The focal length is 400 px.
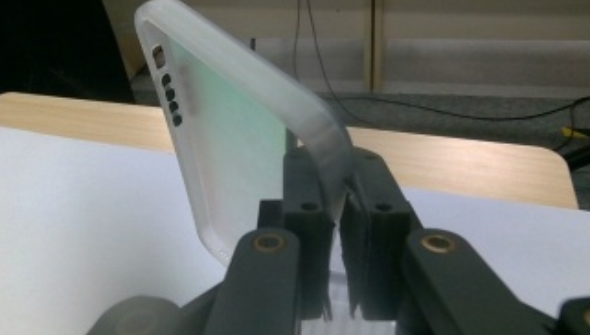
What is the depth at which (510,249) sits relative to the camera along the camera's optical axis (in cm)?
31.0

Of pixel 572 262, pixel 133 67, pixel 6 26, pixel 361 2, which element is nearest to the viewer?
pixel 572 262

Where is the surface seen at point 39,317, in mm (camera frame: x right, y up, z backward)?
(-200, -117, -314)

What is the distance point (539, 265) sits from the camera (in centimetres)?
29.8

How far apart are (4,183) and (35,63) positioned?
919mm

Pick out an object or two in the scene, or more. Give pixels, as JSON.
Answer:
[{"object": "case", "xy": [238, 144]}]

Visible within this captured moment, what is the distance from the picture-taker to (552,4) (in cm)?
121.9

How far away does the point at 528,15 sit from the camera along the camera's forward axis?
1.26 meters

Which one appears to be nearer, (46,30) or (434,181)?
(434,181)

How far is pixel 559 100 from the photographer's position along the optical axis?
59.12 inches

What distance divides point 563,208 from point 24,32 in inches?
51.21

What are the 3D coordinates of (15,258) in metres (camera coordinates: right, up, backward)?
(-0.250, -0.082, -0.357)

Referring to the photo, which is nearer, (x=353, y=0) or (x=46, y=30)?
(x=46, y=30)

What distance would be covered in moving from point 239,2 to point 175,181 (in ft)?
3.91

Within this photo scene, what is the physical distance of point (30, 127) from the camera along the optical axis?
0.55 meters

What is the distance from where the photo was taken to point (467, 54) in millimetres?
1752

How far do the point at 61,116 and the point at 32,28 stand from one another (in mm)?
754

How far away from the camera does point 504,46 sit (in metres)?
1.76
